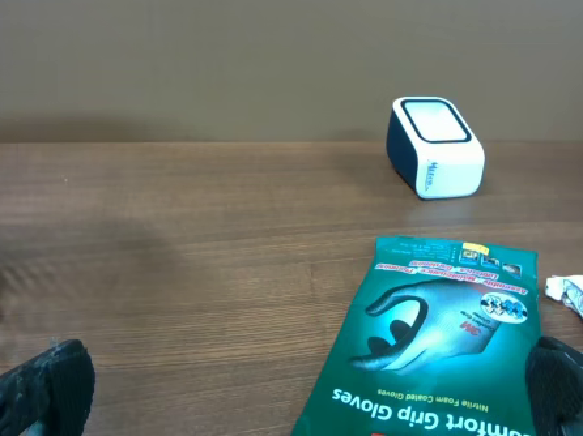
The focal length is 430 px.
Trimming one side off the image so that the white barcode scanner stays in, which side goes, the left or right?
left
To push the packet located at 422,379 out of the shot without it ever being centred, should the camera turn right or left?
left
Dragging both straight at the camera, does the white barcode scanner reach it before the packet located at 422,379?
no
